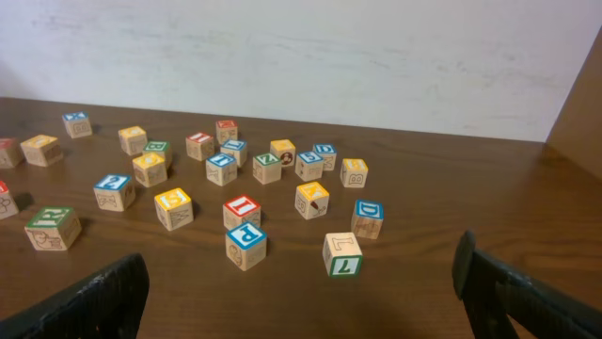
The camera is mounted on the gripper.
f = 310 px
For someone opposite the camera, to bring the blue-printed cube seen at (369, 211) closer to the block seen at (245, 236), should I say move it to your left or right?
right
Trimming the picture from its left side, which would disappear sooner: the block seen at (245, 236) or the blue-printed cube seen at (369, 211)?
the block
